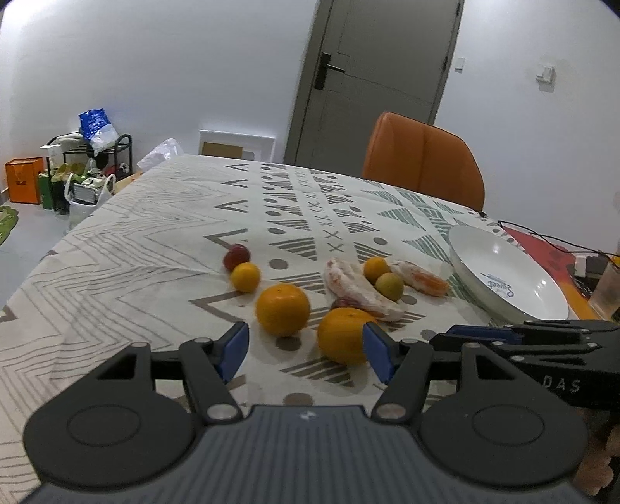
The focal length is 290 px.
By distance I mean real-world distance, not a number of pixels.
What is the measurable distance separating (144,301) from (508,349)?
0.785ft

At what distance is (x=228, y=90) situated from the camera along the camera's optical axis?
1.40m

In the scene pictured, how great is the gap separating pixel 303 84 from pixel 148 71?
37.14 inches

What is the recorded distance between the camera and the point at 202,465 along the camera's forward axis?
41 mm

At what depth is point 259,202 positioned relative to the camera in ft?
1.20

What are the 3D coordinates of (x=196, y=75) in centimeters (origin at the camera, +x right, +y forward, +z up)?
(-63.5, 131.9, 104.8)

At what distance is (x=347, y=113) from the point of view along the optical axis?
1547 mm

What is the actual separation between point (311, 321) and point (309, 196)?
0.24m

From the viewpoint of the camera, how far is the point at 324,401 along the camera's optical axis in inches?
6.35

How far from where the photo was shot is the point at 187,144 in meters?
1.54

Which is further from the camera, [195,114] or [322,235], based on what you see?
[195,114]

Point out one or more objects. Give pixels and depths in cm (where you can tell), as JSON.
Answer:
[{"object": "patterned tablecloth", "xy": [163, 217], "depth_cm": 28.8}, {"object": "cup", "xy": [610, 289]}, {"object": "rack", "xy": [78, 175], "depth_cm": 130.9}, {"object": "orange chair", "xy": [422, 163], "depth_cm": 82.5}]

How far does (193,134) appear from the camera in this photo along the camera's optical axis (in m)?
1.51

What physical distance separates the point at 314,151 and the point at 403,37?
3.088ft

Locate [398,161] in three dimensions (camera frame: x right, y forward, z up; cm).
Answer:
(26.2, 77.0, 27.9)

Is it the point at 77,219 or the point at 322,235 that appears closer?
the point at 322,235

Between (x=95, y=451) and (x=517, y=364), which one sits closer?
(x=95, y=451)

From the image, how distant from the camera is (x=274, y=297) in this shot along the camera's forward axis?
0.19 metres
